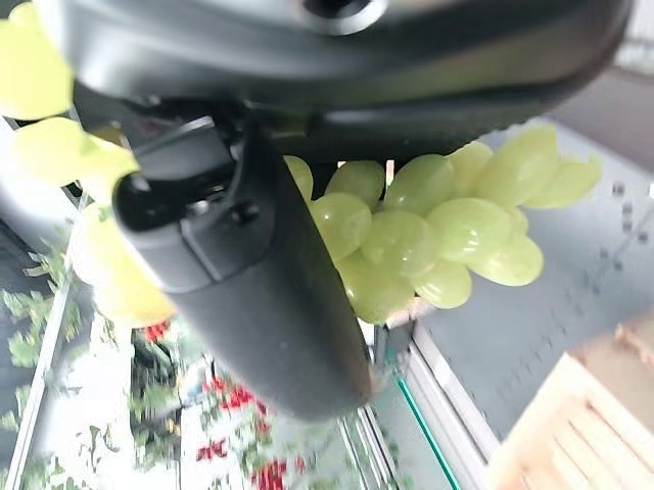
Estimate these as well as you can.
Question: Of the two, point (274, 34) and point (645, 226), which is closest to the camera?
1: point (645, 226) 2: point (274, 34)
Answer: 2

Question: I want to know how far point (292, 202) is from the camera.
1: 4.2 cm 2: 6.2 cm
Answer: 2

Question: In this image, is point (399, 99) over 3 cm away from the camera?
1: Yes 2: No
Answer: 1

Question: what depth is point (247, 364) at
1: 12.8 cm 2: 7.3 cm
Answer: 2

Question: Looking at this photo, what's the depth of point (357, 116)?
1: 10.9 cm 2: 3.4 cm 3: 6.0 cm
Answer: 3

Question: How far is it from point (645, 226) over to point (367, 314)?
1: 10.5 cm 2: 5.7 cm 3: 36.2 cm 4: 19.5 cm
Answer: 3

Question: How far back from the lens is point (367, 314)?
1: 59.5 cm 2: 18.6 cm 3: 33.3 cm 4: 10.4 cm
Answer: 4

